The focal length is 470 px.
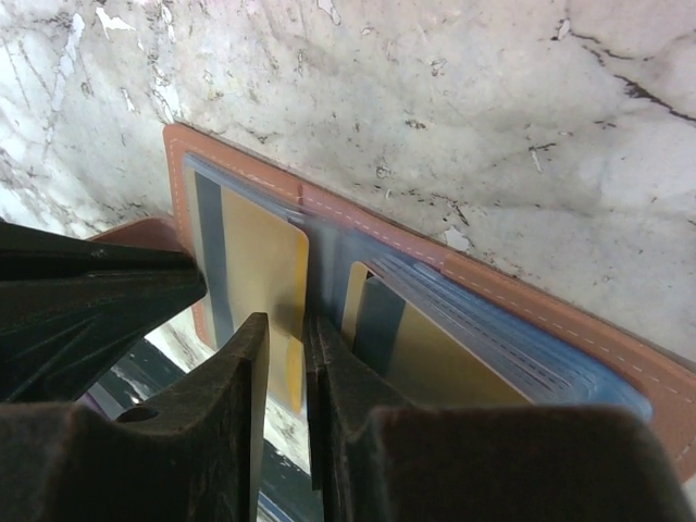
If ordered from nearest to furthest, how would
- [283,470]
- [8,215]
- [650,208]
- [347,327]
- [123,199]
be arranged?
1. [650,208]
2. [347,327]
3. [123,199]
4. [283,470]
5. [8,215]

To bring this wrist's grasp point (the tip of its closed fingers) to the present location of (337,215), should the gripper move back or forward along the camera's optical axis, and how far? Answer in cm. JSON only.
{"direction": "back", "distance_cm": 2.6}

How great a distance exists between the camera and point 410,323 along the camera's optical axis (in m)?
0.118

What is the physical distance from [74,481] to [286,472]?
8.78 inches

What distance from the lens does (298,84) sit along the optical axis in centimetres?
11.3

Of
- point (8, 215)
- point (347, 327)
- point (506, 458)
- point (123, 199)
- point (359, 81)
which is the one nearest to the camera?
point (506, 458)

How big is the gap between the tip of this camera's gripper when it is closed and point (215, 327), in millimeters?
53

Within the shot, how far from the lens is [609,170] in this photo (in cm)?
8.3

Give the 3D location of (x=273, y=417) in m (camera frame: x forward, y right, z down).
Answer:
(0.210, -0.034, 0.070)

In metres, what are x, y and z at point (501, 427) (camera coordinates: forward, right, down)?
(0.034, 0.011, 0.012)

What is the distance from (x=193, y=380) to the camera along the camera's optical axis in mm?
88

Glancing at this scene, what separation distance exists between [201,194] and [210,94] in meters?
0.033

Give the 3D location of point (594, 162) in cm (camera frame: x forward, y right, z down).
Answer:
(8.4, 4.2, -1.7)

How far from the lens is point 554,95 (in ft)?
0.270

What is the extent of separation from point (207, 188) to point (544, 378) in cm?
10.9

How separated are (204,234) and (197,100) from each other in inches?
1.78

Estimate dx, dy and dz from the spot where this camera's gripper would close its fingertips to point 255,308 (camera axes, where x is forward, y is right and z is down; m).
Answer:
(0.013, -0.013, -0.003)

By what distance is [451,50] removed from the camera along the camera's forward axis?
3.49 inches

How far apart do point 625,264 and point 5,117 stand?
291mm

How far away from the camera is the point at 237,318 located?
0.171 metres

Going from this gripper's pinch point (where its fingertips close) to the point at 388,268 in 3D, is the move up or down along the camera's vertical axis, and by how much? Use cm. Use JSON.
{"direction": "up", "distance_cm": 1.8}

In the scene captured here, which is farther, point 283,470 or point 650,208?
point 283,470

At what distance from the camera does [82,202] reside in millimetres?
231

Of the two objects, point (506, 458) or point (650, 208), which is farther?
point (650, 208)

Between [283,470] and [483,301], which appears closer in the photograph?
[483,301]

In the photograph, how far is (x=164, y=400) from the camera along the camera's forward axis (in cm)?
7.7

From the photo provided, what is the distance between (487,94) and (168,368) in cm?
24.3
